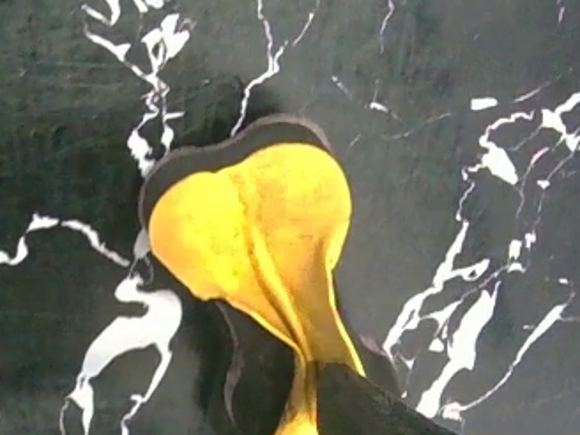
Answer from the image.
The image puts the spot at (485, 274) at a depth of 20 cm.
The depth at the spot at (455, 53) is 16 cm.
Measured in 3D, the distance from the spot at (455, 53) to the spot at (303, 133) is 4 cm.
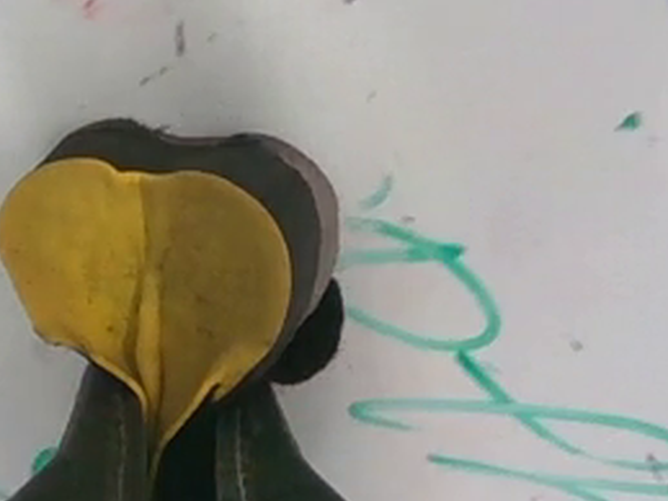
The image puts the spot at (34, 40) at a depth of 13 cm.
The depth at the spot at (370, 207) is 13 cm.
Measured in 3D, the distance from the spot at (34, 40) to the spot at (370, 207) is 4 cm.
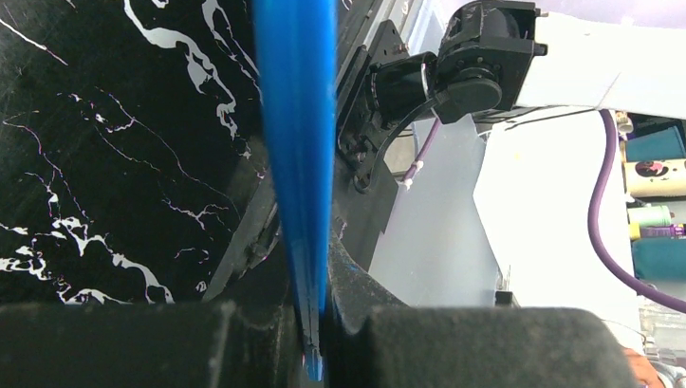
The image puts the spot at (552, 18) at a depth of 33 cm.
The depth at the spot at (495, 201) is 76 cm.
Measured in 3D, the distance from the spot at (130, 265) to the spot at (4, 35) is 11 cm.
